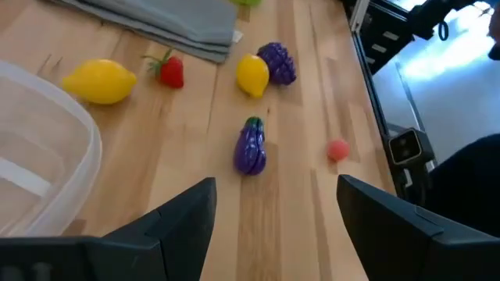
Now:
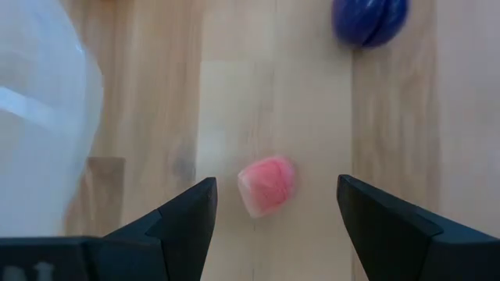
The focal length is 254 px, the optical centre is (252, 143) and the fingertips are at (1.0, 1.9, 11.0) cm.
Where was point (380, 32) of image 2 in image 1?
[255, 168]
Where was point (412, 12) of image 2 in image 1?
[269, 161]
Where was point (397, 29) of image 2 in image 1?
[261, 168]
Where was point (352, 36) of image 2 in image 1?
[242, 167]
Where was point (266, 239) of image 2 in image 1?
out of view
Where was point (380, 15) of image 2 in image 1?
[255, 159]
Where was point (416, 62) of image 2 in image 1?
[270, 185]
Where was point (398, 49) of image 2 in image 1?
[263, 178]
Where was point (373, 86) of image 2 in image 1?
[250, 196]
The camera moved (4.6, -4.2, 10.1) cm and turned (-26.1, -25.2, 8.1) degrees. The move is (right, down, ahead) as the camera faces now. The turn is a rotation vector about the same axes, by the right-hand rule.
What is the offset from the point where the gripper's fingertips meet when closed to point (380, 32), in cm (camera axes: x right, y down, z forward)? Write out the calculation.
Match in image 1: (255, 168)
Lens distortion: small
Without the rotation = (255, 168) rotated by (26.1, 25.2, -8.1) degrees = (376, 32)
Disparity in x = 376 - 380 = -4 px, too small to triangulate
Depth ≈ 11.7 cm
Right of the camera = (x - centre x) * depth / focal length = (380 - 252) * 11.7 / 254 = 5.9 cm
Down from the camera = (y - centre y) * depth / focal length = (32 - 143) * 11.7 / 254 = -5.1 cm
Offset = (right, down, depth) - fingertips = (5.9, -5.1, 11.7) - (1.0, 1.9, 11.0) = (4.9, -7.0, 0.7) cm
Between the fingers? no
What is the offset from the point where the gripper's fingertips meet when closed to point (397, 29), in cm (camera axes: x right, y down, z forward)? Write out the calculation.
Match in image 1: (261, 168)
Lens distortion: small, but there's too little parallax to triangulate reliably
Depth ≈ 11.7 cm
Right of the camera = (x - centre x) * depth / focal length = (397 - 252) * 11.7 / 254 = 6.7 cm
Down from the camera = (y - centre y) * depth / focal length = (29 - 143) * 11.7 / 254 = -5.3 cm
Offset = (right, down, depth) - fingertips = (6.7, -5.3, 11.7) - (1.0, 1.9, 11.0) = (5.7, -7.2, 0.7) cm
Between the fingers? no
